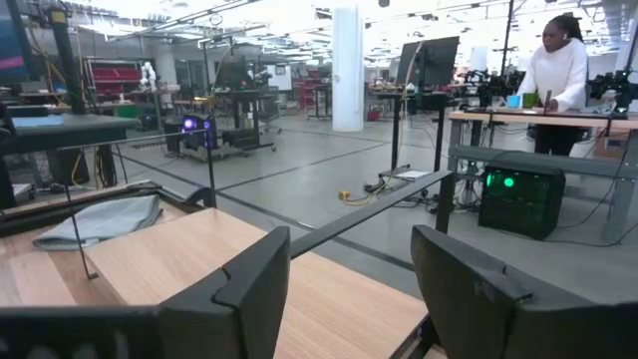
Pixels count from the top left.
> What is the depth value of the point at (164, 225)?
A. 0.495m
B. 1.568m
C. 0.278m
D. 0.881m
A. 0.495m
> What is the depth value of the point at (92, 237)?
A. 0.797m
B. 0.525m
B. 0.525m
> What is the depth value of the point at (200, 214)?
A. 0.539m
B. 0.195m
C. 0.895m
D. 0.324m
A. 0.539m
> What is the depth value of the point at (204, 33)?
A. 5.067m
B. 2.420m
A. 5.067m
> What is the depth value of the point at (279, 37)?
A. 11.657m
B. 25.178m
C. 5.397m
C. 5.397m
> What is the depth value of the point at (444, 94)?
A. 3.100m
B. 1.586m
A. 3.100m
